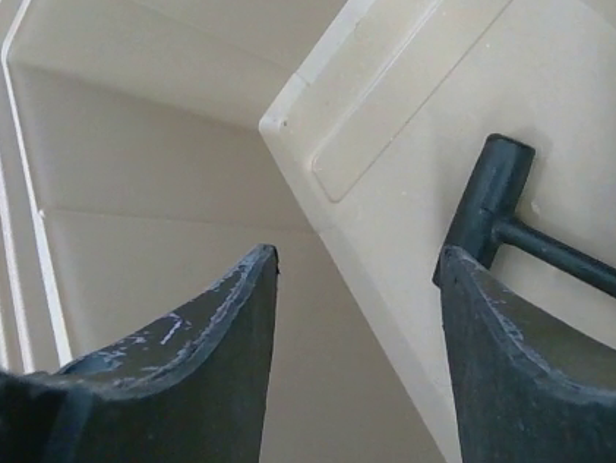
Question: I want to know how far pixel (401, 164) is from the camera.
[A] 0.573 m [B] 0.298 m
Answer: [B] 0.298 m

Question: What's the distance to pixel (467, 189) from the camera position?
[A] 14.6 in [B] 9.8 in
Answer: [B] 9.8 in

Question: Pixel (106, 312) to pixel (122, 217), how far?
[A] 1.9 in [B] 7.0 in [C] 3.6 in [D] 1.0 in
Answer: [A] 1.9 in

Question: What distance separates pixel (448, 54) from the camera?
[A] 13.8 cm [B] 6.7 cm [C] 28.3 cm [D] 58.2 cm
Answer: [C] 28.3 cm

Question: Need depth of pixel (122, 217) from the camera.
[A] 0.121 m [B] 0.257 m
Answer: [B] 0.257 m

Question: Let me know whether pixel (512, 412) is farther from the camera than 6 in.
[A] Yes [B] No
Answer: [B] No

